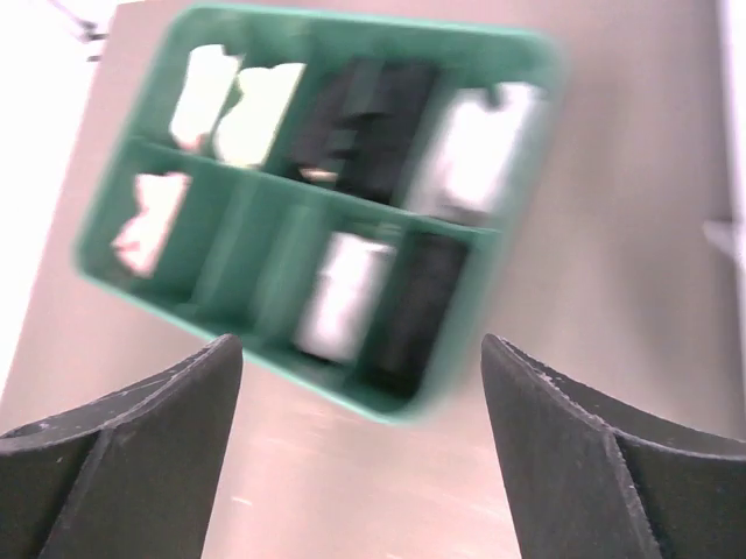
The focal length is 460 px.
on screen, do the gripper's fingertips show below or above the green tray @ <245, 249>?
The gripper's fingertips appear below the green tray @ <245, 249> in the photo.
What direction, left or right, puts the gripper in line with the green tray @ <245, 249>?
Confirmed: left.
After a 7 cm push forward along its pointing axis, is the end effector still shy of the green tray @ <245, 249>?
Yes.
